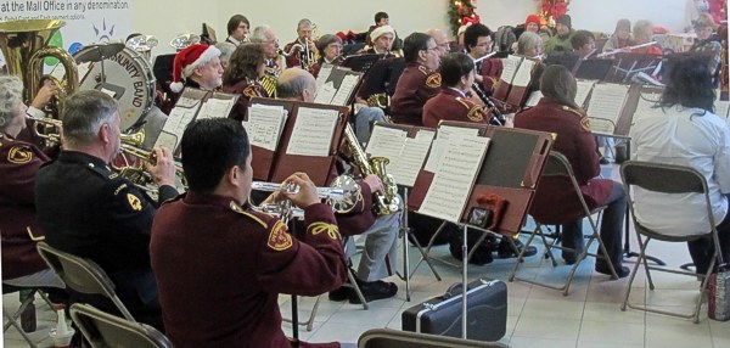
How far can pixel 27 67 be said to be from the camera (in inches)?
197

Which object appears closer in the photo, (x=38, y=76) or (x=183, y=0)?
(x=38, y=76)

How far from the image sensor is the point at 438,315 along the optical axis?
3857 mm

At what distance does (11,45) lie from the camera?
4988 mm

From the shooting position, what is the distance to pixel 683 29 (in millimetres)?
14398

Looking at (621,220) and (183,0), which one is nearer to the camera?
(621,220)

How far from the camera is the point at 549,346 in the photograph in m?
4.14

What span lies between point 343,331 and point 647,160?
5.64 ft

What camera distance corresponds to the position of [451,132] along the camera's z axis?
3551 millimetres

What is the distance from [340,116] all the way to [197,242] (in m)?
1.58

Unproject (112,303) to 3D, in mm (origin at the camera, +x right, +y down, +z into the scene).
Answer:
(-871, 447, 3242)

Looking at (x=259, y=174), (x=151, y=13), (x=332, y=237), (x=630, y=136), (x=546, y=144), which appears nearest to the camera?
(x=332, y=237)

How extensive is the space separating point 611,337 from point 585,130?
1.19 m

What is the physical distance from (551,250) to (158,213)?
11.3ft

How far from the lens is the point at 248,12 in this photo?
13680mm

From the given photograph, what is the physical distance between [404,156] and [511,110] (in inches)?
107

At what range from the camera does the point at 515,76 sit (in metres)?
6.97

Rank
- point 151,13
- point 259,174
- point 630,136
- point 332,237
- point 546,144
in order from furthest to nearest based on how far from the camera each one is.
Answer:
1. point 151,13
2. point 630,136
3. point 259,174
4. point 546,144
5. point 332,237

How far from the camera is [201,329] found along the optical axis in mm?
2512

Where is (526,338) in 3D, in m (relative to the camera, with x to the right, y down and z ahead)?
(0.73, 0.75, 4.25)

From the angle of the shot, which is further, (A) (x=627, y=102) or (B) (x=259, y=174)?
(A) (x=627, y=102)

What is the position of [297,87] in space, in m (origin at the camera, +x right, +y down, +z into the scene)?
(-0.35, -0.45, 4.84)

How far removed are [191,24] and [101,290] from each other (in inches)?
364
